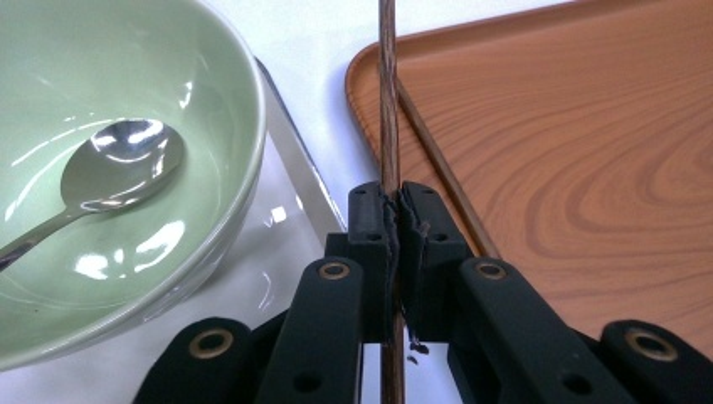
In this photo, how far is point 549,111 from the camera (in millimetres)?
200

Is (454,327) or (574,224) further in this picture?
(574,224)

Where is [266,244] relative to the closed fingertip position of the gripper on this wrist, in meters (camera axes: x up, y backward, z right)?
(-0.010, -0.037, -0.047)

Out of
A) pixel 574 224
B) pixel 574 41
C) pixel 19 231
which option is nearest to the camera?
pixel 19 231

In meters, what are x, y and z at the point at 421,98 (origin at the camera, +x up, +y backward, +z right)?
(0.055, -0.192, 0.034)

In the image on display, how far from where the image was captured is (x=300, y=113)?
0.594 ft

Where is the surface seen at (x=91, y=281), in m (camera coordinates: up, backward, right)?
(-0.029, -0.134, -0.098)

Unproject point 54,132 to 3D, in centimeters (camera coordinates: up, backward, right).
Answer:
(2.7, -13.9, -11.6)

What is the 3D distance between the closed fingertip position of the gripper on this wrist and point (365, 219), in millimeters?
26

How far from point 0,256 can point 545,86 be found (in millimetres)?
258

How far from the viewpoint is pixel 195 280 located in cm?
9.9

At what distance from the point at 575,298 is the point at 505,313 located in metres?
0.122

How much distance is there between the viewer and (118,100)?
14.5 cm

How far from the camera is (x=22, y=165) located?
0.135 metres

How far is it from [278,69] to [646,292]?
20.5 cm

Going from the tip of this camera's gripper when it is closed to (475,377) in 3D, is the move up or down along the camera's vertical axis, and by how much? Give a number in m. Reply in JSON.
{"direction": "down", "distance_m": 0.026}

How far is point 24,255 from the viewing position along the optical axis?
0.428ft

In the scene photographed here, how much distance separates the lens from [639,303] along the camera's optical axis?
161mm

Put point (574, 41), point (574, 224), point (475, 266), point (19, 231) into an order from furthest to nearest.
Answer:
point (574, 41), point (574, 224), point (19, 231), point (475, 266)

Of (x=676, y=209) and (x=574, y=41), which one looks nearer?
(x=676, y=209)

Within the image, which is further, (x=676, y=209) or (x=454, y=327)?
(x=676, y=209)

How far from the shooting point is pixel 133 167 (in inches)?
5.45

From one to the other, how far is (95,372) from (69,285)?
0.106ft

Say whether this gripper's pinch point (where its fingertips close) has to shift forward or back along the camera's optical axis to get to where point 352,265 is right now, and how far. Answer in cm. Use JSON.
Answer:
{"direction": "back", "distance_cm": 3.9}

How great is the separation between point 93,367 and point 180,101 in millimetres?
102

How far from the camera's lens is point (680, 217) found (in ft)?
0.596

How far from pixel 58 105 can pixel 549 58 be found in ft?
0.809
